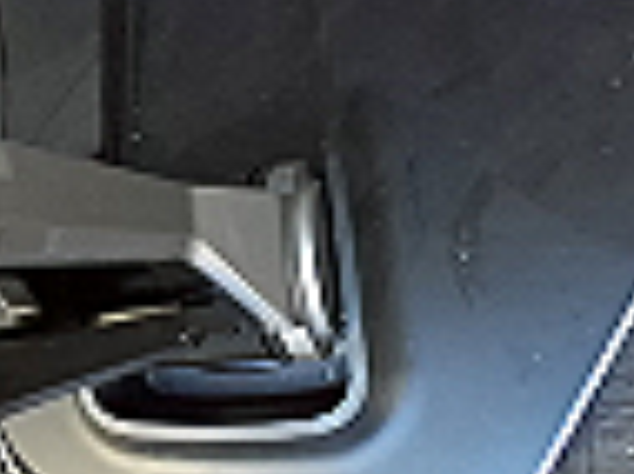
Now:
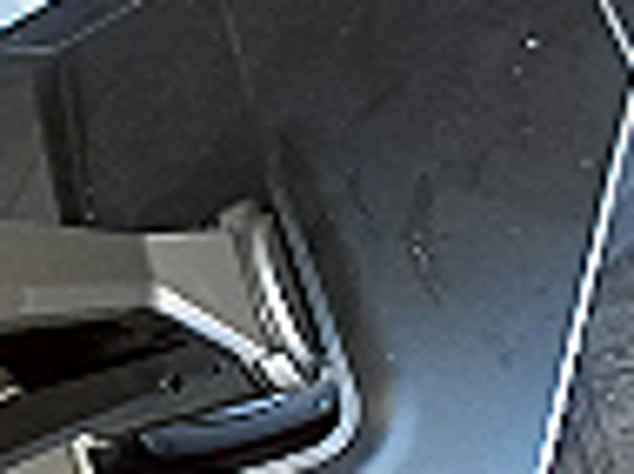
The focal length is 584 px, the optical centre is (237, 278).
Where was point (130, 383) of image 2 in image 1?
[152, 337]
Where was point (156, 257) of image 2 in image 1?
[199, 210]
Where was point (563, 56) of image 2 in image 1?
out of view
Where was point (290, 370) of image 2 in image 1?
[307, 342]
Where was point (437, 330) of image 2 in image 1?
[462, 332]
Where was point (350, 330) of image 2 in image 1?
[376, 315]
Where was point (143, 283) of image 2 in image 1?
[182, 236]
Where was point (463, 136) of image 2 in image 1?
[539, 139]
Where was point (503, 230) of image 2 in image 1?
[556, 246]
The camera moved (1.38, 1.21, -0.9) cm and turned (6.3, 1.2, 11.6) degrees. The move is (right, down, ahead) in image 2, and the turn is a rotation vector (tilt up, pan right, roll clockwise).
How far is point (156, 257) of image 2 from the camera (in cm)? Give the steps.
Same point in image 1: (199, 210)
Lens distortion: small
Without the rotation = (199, 210) rotated by (-6.3, -1.2, -11.6) degrees = (181, 284)
Disparity in y = 284 - 257 = 27 px
Pixels from centre = 284 - 278 = 6 px
Depth = (focal length · move down - pixels from centre · move ahead) / disparity = (584 · 1.21 - 6 · (-0.9)) / 27 = (706.64 - (-5.4)) / 27 = 712.04 / 27 = 26.4 cm
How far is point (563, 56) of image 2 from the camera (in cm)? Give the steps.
Same point in image 1: out of view, so can't triangulate
Estimated depth ≈ 37.4 cm
